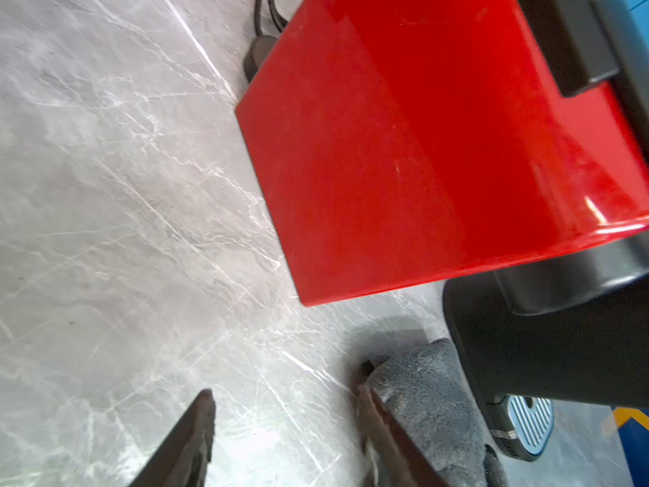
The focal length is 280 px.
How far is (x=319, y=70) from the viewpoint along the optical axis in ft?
0.586

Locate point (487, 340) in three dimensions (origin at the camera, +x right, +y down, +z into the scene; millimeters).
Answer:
(177, 100, 339)

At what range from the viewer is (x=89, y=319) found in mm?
152

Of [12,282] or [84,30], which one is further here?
[84,30]

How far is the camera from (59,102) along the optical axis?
16.7 centimetres

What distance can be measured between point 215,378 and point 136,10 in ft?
0.917

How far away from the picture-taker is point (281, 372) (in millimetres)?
216

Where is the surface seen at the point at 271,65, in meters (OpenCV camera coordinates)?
(-0.040, -0.123, 0.206)

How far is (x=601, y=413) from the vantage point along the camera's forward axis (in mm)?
544

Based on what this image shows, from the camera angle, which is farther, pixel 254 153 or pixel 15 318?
pixel 254 153

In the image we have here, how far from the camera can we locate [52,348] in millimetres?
138

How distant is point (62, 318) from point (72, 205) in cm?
6.4

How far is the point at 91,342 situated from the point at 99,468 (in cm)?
6.3

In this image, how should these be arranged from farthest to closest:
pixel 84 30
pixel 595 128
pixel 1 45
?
1. pixel 84 30
2. pixel 1 45
3. pixel 595 128

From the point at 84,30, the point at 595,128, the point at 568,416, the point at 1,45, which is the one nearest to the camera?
the point at 595,128

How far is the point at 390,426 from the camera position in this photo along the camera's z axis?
7.7 cm

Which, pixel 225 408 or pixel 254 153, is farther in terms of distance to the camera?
pixel 254 153

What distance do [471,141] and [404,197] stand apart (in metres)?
0.038

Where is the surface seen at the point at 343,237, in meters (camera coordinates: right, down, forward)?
(0.011, -0.004, 0.193)

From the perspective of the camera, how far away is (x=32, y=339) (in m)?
0.134

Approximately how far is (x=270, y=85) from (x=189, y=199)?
0.102 m

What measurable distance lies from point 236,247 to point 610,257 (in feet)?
0.668

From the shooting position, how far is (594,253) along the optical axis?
127mm
